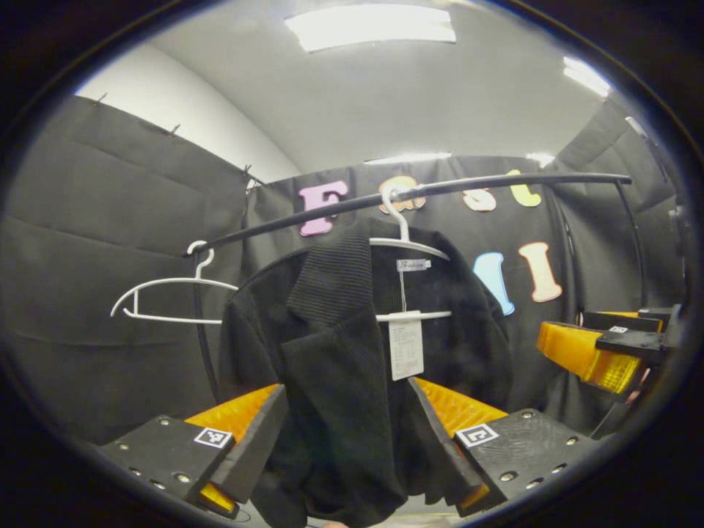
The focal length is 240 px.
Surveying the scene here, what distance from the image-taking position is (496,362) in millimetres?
263

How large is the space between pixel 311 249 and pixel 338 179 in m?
1.273

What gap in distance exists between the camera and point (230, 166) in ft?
4.400

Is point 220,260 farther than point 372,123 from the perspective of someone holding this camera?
No

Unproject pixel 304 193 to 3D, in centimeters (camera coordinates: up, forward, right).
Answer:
(49.3, 137.1, -29.0)

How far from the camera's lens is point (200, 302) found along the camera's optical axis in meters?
0.474

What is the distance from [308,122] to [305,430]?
2.835m

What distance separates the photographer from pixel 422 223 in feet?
3.684

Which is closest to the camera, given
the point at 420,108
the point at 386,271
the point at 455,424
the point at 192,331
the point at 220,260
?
the point at 455,424

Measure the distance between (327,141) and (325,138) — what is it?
4.6cm

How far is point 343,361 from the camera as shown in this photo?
0.648ft

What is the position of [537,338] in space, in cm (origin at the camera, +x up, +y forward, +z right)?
(-35.2, 71.5, 79.4)

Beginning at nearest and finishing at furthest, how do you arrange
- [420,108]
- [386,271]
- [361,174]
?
[386,271] < [361,174] < [420,108]

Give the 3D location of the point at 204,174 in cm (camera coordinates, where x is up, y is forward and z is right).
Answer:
(61.3, 109.8, -87.2)

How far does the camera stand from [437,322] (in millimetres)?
313

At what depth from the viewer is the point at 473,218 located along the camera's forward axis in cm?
100.7

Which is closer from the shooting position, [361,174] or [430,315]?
[430,315]

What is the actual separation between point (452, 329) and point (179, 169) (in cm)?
141.0

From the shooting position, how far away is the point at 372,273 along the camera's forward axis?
0.294 meters

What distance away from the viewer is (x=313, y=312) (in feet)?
0.703

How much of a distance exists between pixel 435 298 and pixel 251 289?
0.244 metres

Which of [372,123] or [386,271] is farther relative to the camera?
[372,123]

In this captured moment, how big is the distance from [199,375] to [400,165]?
64.00 inches
